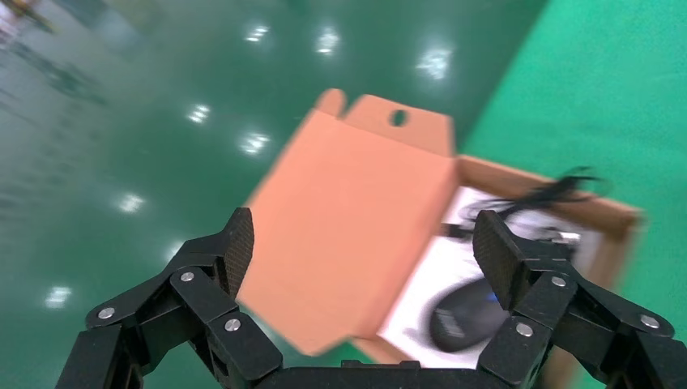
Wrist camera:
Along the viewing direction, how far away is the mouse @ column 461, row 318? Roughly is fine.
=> Estimated at 371 millimeters.
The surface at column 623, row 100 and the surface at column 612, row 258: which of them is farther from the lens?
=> The surface at column 623, row 100, I'd say.
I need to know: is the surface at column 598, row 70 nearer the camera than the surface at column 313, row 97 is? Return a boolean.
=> True
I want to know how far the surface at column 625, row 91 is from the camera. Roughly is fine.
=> I'd estimate 390 millimeters.
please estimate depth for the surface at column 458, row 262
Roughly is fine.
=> Maybe 404 millimeters.
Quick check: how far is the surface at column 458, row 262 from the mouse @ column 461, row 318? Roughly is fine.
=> Roughly 62 millimeters in a straight line.
